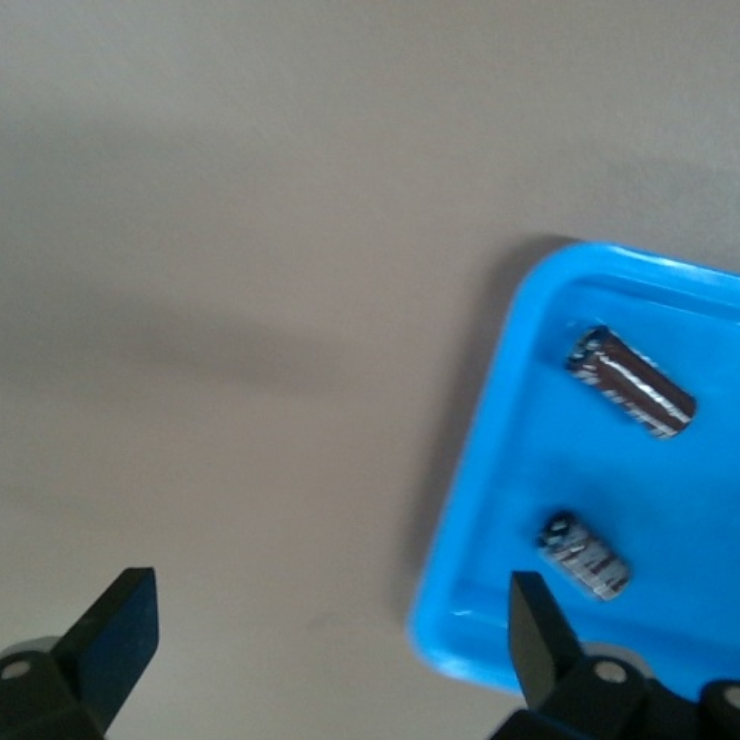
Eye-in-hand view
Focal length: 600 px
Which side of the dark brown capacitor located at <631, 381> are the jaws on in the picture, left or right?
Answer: left
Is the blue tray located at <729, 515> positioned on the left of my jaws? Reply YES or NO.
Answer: NO
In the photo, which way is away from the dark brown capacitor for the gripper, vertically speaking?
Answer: down
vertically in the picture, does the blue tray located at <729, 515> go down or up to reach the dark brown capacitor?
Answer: up
